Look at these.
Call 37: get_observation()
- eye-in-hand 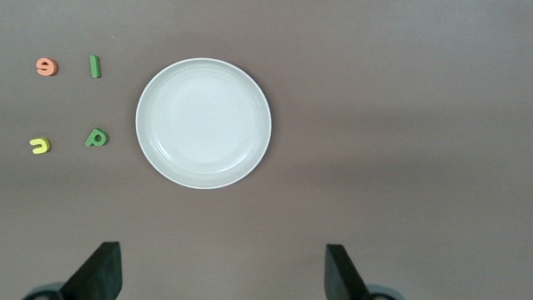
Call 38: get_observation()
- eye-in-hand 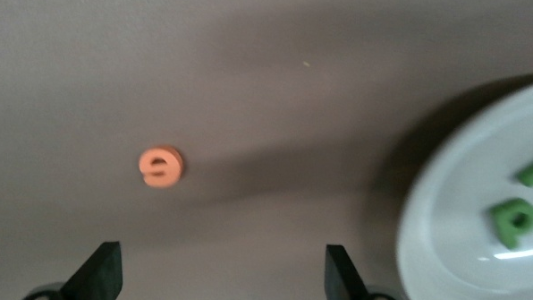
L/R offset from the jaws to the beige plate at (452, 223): right: 14.3 cm
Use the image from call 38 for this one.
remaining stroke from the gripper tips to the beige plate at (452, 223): 5.6 cm
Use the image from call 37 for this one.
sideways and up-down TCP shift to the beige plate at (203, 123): left: 5.5 cm, up: 2.1 cm
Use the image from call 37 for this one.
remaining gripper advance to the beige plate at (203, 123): 37.0 cm
